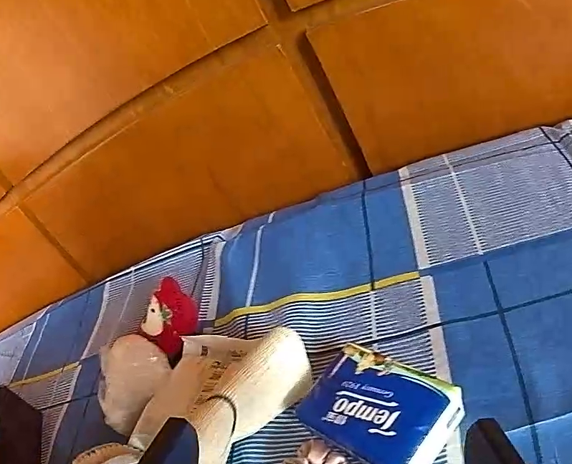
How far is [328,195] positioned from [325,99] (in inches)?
3.51

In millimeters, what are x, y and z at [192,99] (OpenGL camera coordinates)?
(-89, 128, -401)

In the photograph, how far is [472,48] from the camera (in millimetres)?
340

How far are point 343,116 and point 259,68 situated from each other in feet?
0.296

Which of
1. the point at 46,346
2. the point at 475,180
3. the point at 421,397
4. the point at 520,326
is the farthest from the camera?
the point at 46,346

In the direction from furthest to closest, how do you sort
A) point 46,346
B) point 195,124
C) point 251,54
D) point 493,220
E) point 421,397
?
point 46,346 > point 195,124 > point 251,54 > point 493,220 > point 421,397

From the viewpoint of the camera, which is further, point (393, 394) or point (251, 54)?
point (251, 54)

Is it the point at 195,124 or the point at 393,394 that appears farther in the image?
the point at 195,124

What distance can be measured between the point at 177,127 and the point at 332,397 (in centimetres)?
30.9

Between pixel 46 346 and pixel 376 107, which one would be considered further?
pixel 46 346

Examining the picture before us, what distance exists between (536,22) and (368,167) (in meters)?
0.221

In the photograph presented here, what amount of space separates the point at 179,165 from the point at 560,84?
1.258 ft

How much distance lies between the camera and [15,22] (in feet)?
1.140

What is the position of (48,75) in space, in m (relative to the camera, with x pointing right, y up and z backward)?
(-0.244, 0.168, -0.387)

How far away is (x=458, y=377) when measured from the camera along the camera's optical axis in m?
0.216

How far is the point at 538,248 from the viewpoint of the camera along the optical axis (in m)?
0.254

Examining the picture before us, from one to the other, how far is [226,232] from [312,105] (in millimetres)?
148

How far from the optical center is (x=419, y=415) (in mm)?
184

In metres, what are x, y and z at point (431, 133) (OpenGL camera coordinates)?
(0.135, 0.097, -0.396)

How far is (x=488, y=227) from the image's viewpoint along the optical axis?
0.288 m

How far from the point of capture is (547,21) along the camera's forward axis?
0.309m

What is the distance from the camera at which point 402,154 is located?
41.4cm

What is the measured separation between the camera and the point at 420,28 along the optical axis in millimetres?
338
